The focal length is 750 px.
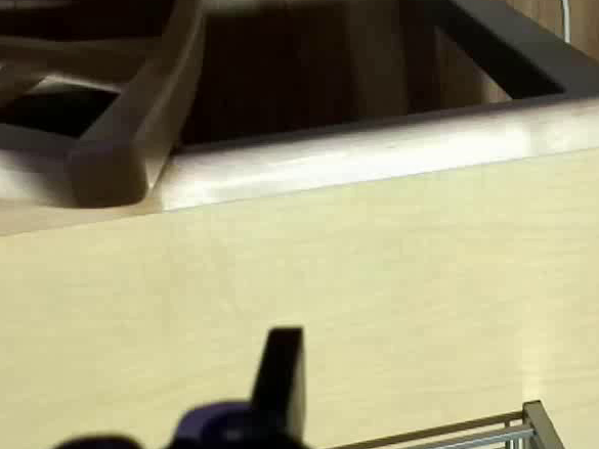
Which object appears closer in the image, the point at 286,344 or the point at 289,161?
the point at 286,344

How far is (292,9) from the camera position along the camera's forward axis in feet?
3.903

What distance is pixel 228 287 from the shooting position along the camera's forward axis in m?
0.510

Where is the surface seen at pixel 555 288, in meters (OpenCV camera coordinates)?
(0.187, 0.047, 0.535)

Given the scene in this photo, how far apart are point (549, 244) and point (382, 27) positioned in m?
0.771

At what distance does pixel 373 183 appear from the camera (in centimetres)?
48.3

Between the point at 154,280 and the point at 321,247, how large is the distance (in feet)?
0.367

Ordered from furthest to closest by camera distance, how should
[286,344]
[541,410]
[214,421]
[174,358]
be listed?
[541,410], [174,358], [286,344], [214,421]

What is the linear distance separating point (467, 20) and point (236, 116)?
571 millimetres

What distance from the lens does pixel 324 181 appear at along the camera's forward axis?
479 millimetres

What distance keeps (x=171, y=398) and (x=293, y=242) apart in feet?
0.502

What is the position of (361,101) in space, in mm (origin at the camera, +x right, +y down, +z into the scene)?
(106, -204, 1261)

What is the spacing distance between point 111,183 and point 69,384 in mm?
228

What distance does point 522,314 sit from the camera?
54.3 centimetres

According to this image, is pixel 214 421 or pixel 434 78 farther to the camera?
pixel 434 78

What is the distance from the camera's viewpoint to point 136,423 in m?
0.557

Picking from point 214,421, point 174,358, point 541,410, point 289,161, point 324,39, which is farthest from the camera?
point 324,39

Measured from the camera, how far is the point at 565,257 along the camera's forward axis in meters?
0.523

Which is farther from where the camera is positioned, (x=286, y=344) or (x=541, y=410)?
(x=541, y=410)

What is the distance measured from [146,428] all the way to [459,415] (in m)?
0.241

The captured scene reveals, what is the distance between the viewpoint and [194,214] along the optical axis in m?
0.482

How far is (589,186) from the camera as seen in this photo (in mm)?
499

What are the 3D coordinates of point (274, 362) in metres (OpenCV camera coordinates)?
(-0.004, 0.026, 0.139)
